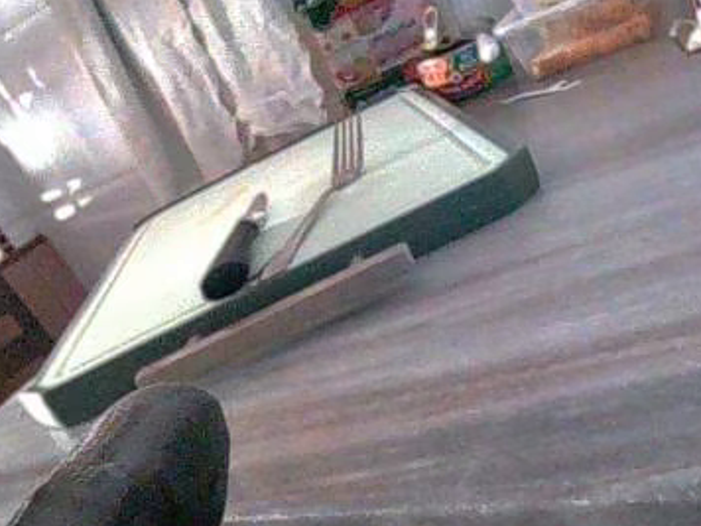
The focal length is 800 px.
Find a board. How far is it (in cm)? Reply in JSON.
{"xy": [388, 192], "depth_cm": 42.8}
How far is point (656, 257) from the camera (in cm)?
28.2
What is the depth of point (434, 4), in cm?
78.2
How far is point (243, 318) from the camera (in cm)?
38.8
